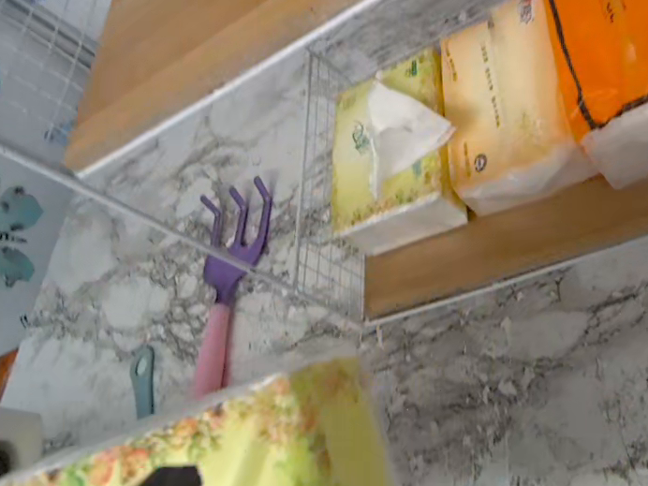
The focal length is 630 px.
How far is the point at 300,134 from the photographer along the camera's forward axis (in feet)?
2.02

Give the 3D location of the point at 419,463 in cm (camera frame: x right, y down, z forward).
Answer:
(6.5, 12.9, 41.9)

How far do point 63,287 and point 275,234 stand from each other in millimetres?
345

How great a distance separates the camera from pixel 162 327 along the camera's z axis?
2.147ft

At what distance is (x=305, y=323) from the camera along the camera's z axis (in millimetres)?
529

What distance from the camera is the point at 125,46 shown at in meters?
0.32

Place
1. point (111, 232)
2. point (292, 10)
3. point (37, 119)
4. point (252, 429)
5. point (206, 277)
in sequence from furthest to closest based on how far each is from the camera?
1. point (37, 119)
2. point (111, 232)
3. point (206, 277)
4. point (292, 10)
5. point (252, 429)

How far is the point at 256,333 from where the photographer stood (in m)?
0.56

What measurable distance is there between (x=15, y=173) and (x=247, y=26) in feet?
2.48

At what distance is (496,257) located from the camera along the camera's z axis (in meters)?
0.41

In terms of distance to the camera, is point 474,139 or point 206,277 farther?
point 206,277

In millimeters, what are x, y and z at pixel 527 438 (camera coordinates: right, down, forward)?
(123, 107, 375)

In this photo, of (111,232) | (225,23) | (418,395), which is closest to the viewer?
(225,23)

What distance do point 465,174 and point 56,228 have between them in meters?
0.71

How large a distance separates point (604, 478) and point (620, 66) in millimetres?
209

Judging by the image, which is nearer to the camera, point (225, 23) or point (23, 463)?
point (23, 463)

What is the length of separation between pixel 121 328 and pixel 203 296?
0.12m

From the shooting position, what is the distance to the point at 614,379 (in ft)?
1.15

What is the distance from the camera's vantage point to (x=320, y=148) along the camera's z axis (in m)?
0.59

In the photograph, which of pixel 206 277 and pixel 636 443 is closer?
pixel 636 443

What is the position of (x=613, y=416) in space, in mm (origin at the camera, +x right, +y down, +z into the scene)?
(164, 90, 345)

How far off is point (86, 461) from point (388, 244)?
31.6 cm

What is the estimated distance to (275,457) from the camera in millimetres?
139
